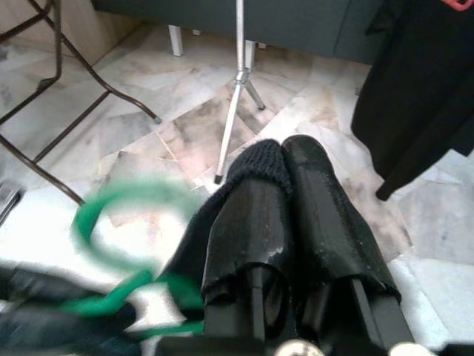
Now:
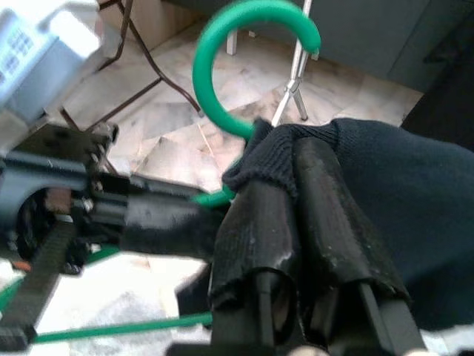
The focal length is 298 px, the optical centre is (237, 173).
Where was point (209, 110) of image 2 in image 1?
moved
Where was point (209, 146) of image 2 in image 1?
[171, 152]
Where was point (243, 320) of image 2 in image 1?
on the gripper
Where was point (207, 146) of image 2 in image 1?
[168, 152]
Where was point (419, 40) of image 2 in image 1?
[356, 14]
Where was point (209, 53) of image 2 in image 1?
moved
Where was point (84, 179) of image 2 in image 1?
out of view
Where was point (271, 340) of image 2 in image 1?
on the gripper
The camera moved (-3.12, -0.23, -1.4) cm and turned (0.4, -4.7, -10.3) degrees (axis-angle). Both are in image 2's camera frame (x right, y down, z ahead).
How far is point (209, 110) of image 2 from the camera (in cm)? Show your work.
In image 1: it moved, so can't triangulate
Depth by eye ≈ 9.5 cm
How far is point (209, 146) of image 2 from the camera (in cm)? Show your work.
In image 1: (171, 152)
Lens distortion: small
Without the rotation = (171, 152) rotated by (-0.4, 4.7, 10.3) degrees = (201, 145)
Parallax in x = 201 - 209 = -8 px, too small to triangulate
Depth by eye ≈ 113.2 cm
